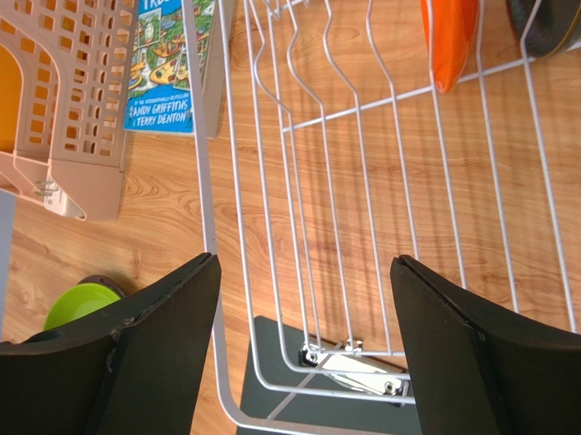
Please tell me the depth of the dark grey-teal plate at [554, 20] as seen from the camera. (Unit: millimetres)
Roughly 201 millimetres.

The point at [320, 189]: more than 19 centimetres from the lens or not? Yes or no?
Yes.

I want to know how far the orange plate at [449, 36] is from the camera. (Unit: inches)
The orange plate at [449, 36] sits about 8.3 inches away.

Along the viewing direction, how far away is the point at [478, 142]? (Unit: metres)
The depth is 0.283 metres.

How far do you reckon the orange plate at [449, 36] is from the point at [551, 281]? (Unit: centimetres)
roughly 17.5 centimetres

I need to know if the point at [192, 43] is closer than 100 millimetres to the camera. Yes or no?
No.

